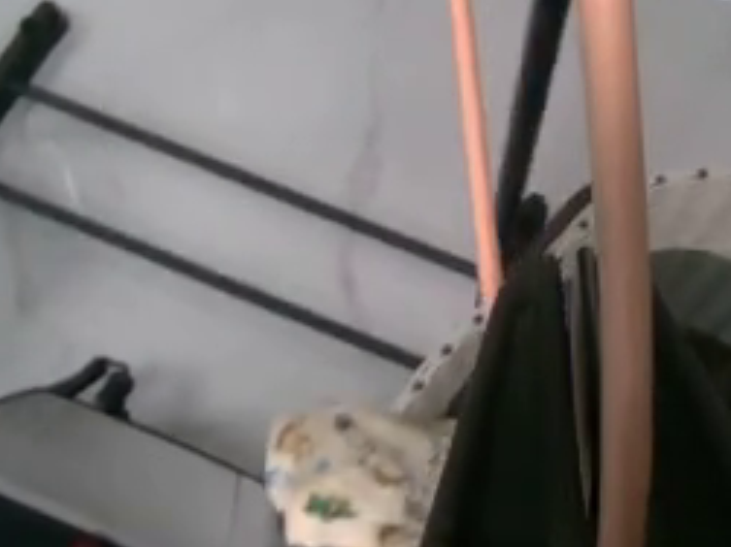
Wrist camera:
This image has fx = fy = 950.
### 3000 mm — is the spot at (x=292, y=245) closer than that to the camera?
Yes

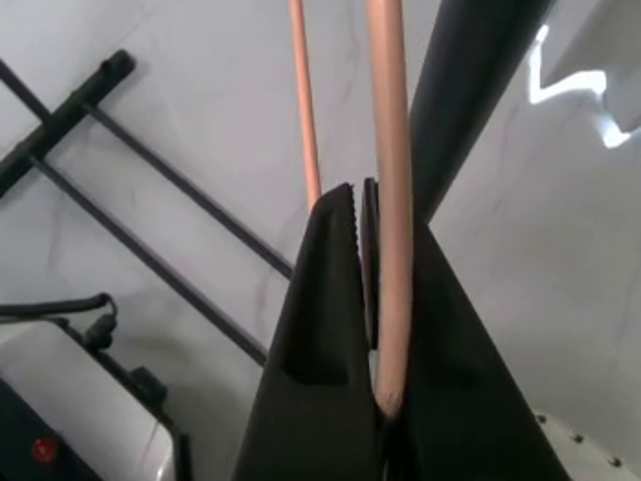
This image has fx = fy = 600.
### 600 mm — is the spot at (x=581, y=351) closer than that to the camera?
No

